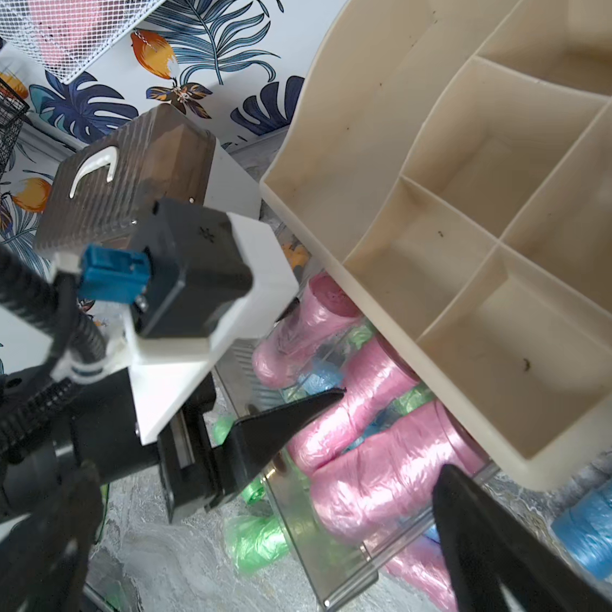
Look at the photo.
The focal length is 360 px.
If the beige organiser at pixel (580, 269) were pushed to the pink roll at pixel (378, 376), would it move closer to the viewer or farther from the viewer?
Farther.
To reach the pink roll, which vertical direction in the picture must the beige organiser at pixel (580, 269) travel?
Down.
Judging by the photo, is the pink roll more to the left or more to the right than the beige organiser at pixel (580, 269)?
Left.
